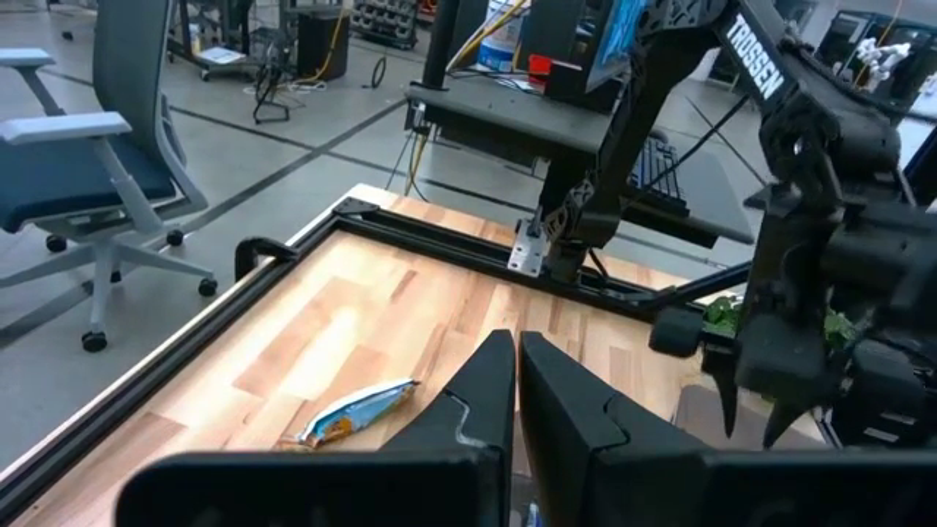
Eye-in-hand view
Question: Need the loose bars @ (359, 410)'s length.
a: 0.068 m b: 0.020 m c: 0.126 m d: 0.037 m
Answer: c

